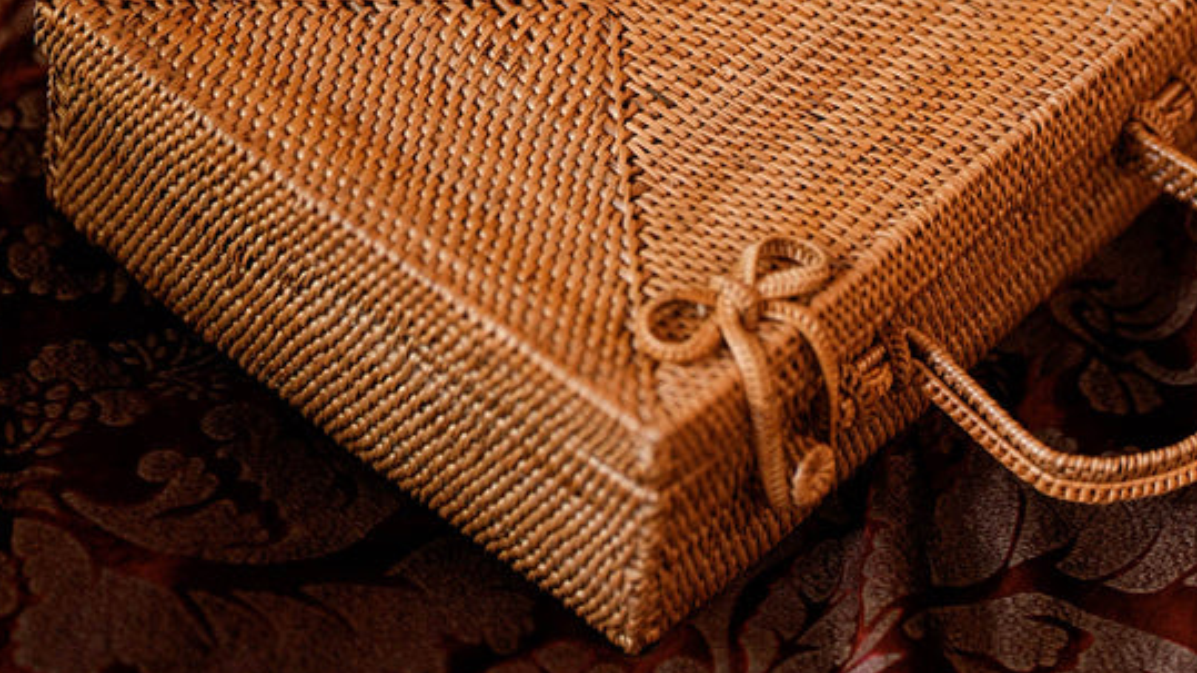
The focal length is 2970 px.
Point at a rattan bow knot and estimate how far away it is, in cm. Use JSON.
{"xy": [751, 360], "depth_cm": 77.4}
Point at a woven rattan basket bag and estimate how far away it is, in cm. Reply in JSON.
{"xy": [696, 69], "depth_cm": 84.4}
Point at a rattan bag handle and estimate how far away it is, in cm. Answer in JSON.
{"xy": [1191, 449], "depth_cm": 81.5}
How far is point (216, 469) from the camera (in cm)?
83.5
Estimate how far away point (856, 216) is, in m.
0.81
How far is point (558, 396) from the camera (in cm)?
77.0
